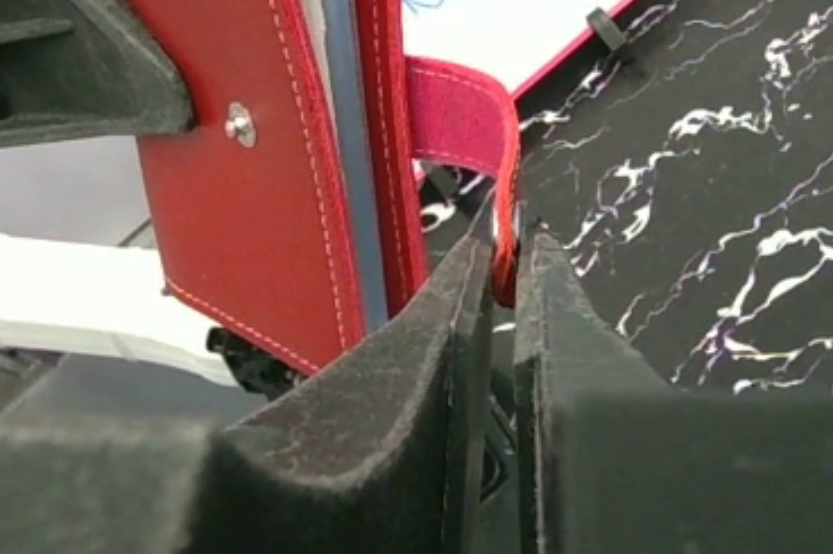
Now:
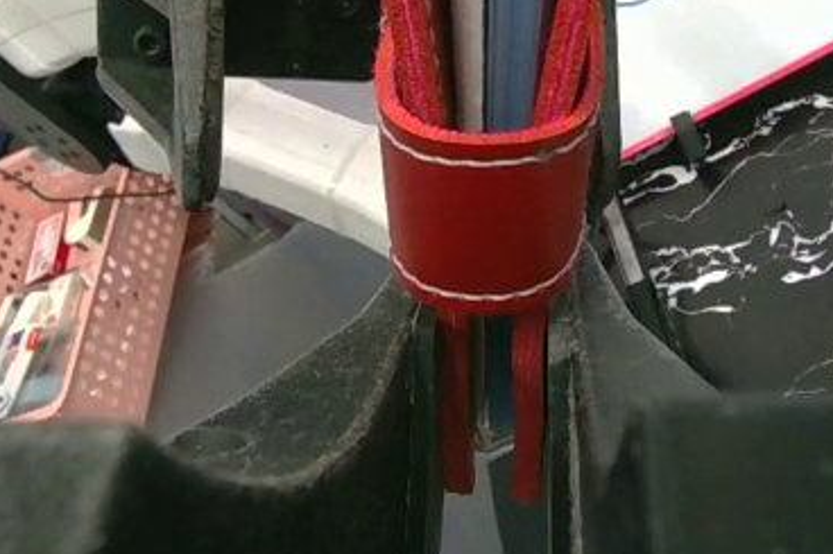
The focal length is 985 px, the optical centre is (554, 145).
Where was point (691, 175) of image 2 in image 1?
[450, 209]
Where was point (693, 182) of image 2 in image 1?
[453, 215]
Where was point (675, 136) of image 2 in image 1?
[426, 178]
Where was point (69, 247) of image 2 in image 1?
out of view
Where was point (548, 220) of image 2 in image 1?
moved
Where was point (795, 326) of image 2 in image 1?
hidden
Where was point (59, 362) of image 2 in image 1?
out of view
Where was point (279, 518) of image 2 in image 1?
on the gripper
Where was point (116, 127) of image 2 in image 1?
out of view
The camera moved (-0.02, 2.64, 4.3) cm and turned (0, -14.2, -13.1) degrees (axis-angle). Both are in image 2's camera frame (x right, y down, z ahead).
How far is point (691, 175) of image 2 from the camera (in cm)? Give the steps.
Match in image 1: (450, 209)
Lens distortion: small
With the camera's turn undone = (450, 209) rotated by (0, 14.2, 13.1) degrees = (681, 212)
Disparity in y = 212 - 175 = 37 px
Pixels from centre = 212 - 145 = 67 px
Depth = (focal length * move down - pixels from centre * move ahead) / disparity = (985 * 2.64 - 67 * 4.3) / 37 = (2600.4 - 288.1) / 37 = 2312.3 / 37 = 62.5 cm
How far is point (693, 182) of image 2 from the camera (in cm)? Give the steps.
Match in image 1: (453, 215)
Lens distortion: small
With the camera's turn undone = (453, 215) rotated by (0, 14.2, 13.1) degrees = (683, 218)
Disparity in y = 218 - 182 = 36 px
Pixels from centre = 218 - 145 = 73 px
Depth = (focal length * move down - pixels from centre * move ahead) / disparity = (985 * 2.64 - 73 * 4.3) / 36 = (2600.4 - 313.9) / 36 = 2286.5 / 36 = 63.5 cm
